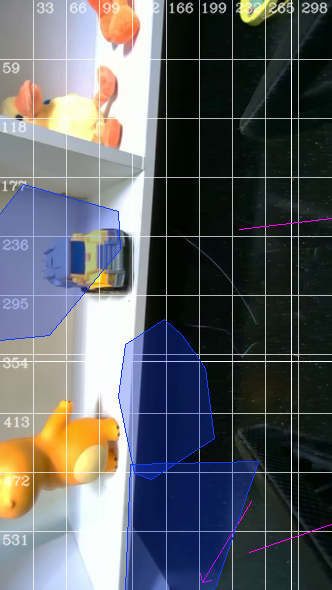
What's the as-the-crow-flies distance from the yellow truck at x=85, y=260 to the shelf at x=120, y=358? Looks like 11.3 centimeters.
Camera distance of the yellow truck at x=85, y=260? 29.0 centimeters, roughly.
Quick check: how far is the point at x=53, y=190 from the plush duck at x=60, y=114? 10.1 centimeters or so.
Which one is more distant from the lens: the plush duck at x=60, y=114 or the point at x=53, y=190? It's the point at x=53, y=190.
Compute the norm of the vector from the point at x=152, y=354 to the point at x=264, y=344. It's about 21.3 centimeters.
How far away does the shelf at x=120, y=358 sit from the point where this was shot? Close to 33.0 centimeters.
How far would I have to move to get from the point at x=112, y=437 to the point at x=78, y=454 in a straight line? Approximately 4.1 centimeters.
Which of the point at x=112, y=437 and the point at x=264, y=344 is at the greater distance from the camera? It would be the point at x=112, y=437.
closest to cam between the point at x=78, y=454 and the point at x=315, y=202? Going with the point at x=315, y=202.
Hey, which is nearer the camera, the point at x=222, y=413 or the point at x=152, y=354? the point at x=222, y=413
